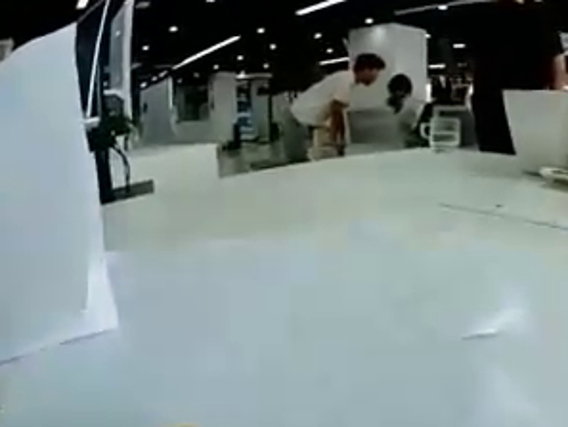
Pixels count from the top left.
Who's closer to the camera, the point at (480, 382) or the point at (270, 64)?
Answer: the point at (480, 382)
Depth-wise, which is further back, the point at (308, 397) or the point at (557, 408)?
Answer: the point at (308, 397)
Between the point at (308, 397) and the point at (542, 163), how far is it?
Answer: 0.617m
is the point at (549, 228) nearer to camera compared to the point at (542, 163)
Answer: yes
